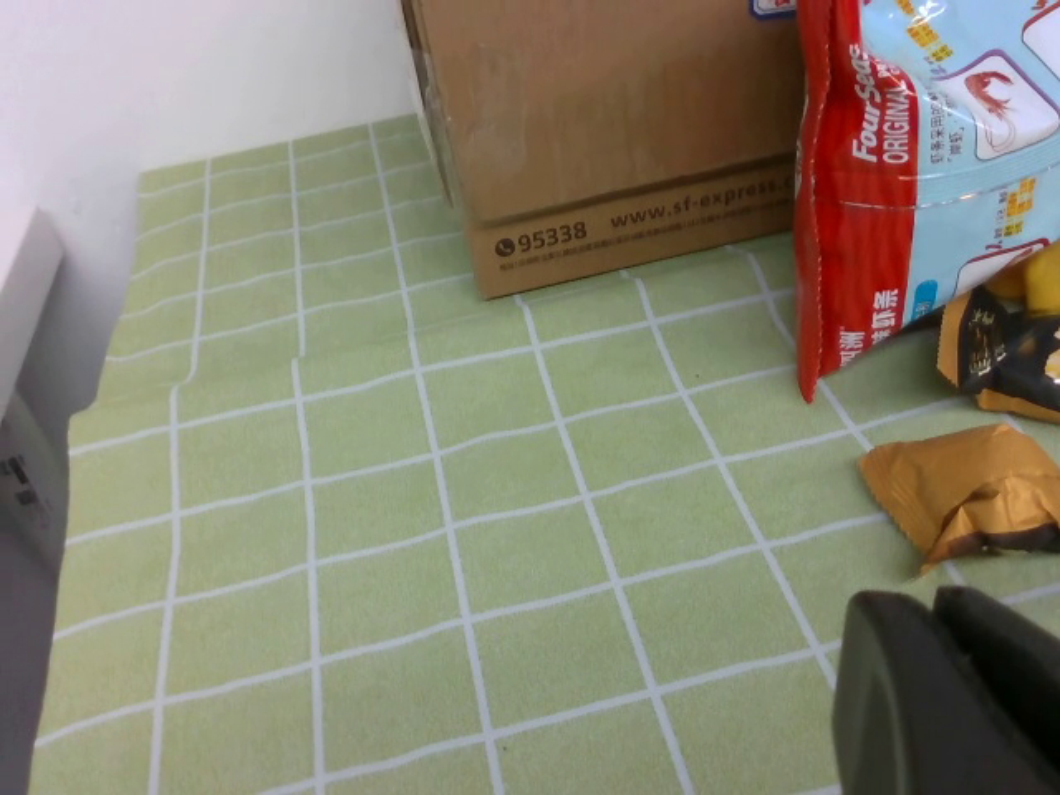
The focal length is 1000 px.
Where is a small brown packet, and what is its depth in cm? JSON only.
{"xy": [978, 489], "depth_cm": 28.5}
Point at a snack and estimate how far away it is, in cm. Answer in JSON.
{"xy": [999, 355], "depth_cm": 33.7}
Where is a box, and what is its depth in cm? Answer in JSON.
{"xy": [608, 133], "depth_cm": 39.4}
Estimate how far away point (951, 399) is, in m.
0.35
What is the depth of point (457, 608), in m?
0.32
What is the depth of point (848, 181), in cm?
31.8
